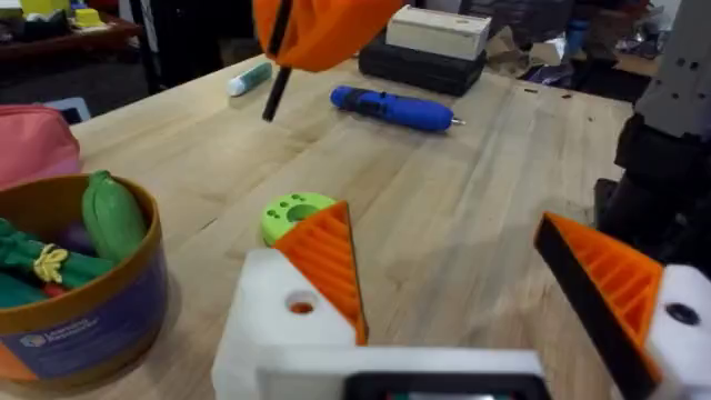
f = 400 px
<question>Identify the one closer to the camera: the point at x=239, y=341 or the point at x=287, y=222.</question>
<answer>point at x=239, y=341</answer>
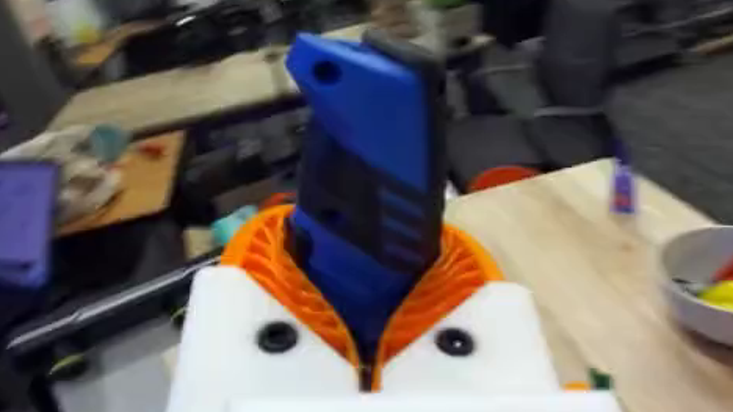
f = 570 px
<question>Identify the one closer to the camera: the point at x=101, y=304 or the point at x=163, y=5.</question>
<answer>point at x=101, y=304</answer>
